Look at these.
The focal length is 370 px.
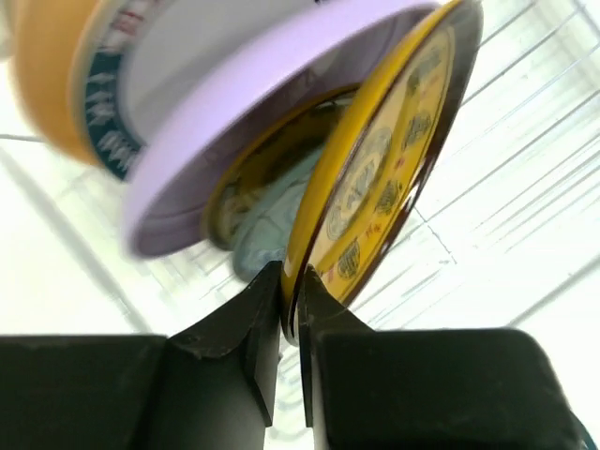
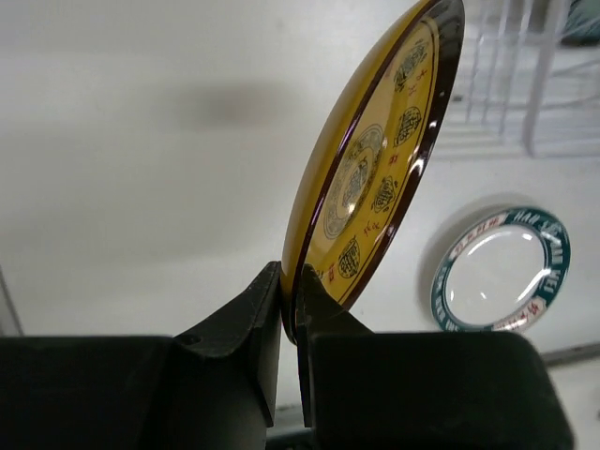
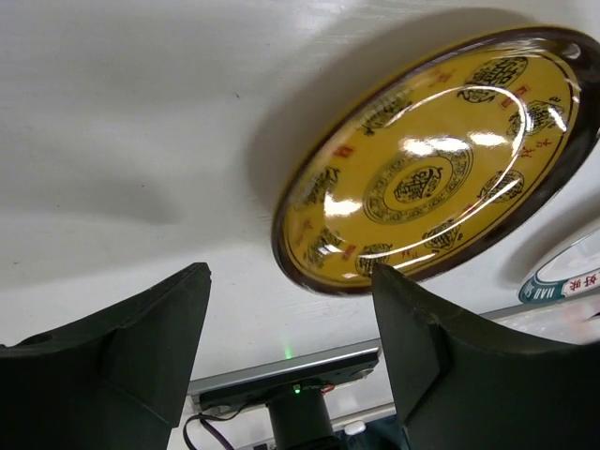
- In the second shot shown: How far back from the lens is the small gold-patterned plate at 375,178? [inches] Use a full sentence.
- Looking through the camera, the small gold-patterned plate at 375,178 is about 7.7 inches away.
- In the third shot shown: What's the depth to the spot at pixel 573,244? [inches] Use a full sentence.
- Measured from the camera, the spot at pixel 573,244 is 10.0 inches away.
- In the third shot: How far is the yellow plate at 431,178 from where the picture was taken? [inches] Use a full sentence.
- Measured from the camera, the yellow plate at 431,178 is 6.6 inches away.
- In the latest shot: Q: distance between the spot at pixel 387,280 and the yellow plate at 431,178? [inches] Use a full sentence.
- The 3D distance between the spot at pixel 387,280 and the yellow plate at 431,178 comes to 2.7 inches.
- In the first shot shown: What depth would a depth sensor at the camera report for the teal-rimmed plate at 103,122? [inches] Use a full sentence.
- The teal-rimmed plate at 103,122 is at a depth of 7.3 inches.
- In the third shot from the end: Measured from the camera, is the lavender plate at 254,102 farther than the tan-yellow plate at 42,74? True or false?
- False.
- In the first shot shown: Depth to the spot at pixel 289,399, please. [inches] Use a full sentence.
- By my estimate, the spot at pixel 289,399 is 12.7 inches from the camera.
